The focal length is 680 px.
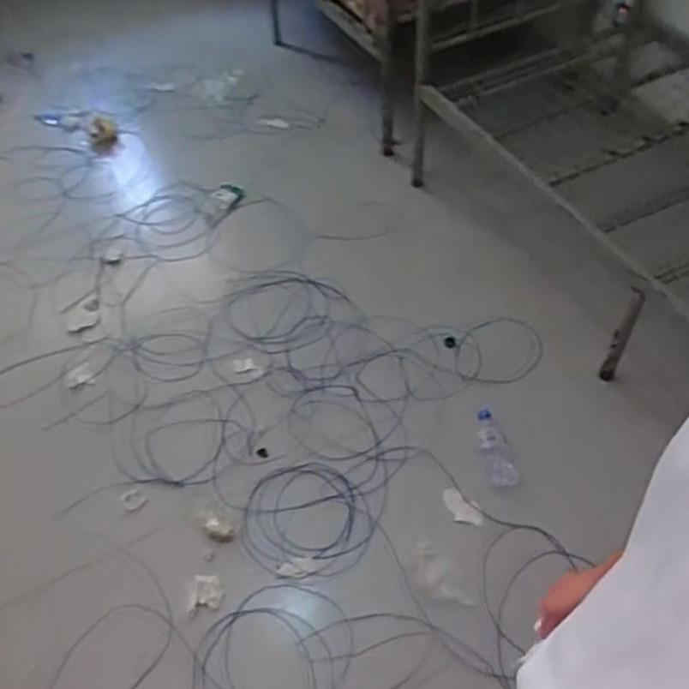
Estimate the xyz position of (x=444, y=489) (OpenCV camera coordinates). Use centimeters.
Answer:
(26.1, 37.9, 176.7)

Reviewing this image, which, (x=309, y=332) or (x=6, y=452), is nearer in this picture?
(x=6, y=452)

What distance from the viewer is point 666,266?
5.669ft

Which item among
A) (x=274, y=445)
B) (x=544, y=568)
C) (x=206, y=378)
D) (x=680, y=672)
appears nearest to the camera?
(x=680, y=672)

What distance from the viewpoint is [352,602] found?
1.584m

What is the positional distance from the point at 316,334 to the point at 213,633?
966 millimetres

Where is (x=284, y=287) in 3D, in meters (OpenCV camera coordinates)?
(-0.211, -0.201, 2.393)

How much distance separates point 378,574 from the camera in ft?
5.337

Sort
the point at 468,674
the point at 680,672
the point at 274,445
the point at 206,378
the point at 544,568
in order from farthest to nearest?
the point at 206,378
the point at 274,445
the point at 544,568
the point at 468,674
the point at 680,672

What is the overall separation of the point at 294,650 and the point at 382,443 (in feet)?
1.947

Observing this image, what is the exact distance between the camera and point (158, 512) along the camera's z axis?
1.764m

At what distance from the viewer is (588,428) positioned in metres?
1.917

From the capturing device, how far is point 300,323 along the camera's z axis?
7.319ft

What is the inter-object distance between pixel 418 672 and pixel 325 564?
0.333 metres

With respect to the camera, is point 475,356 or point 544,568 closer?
point 544,568

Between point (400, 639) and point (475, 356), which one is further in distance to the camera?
point (475, 356)

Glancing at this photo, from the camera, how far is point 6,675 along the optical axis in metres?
1.502

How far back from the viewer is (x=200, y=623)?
5.164ft

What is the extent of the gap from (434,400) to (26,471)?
1173mm

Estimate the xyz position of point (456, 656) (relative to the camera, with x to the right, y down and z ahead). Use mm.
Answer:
(245, 683, 1484)

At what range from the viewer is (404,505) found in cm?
175.5

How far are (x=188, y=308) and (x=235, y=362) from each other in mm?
359

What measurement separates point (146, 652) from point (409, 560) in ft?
2.089
